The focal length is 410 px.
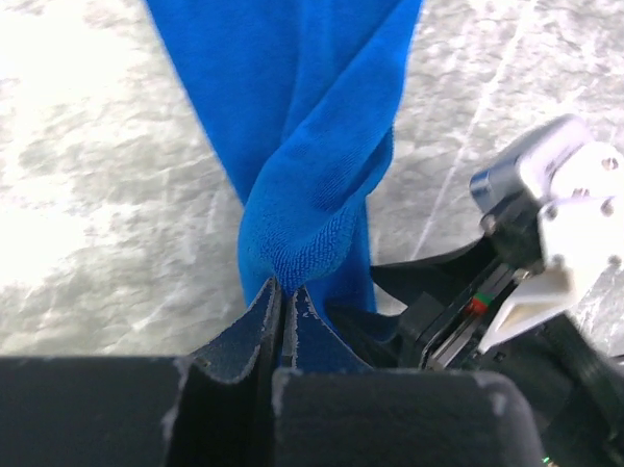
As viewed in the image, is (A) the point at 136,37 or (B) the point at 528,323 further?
(A) the point at 136,37

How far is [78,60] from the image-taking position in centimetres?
20.4

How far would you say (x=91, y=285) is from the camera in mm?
231

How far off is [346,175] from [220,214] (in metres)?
0.080

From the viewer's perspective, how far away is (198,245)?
0.815ft

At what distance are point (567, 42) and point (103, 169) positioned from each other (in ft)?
1.125

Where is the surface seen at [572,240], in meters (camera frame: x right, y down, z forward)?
(0.072, 0.002, 0.113)

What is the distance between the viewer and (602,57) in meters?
0.333

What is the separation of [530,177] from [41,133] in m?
0.223

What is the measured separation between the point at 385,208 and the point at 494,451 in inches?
10.52

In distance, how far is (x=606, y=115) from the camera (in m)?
0.351

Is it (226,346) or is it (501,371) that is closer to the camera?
(226,346)

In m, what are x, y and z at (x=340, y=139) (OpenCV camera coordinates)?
(0.016, -0.054, 0.236)

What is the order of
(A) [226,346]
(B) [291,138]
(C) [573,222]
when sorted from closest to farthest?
(A) [226,346], (C) [573,222], (B) [291,138]

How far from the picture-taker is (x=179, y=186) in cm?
23.6

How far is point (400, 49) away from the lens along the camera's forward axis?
25.3cm

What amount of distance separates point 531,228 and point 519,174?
1.7 centimetres

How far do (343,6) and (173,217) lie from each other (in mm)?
160

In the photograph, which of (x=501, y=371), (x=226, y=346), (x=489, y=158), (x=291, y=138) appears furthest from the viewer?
(x=489, y=158)

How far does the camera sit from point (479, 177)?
141 millimetres

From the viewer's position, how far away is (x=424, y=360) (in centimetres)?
15.9

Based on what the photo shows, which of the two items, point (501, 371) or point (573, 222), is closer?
point (573, 222)

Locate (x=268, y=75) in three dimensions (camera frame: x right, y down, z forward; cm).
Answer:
(-2.5, -9.1, 23.5)
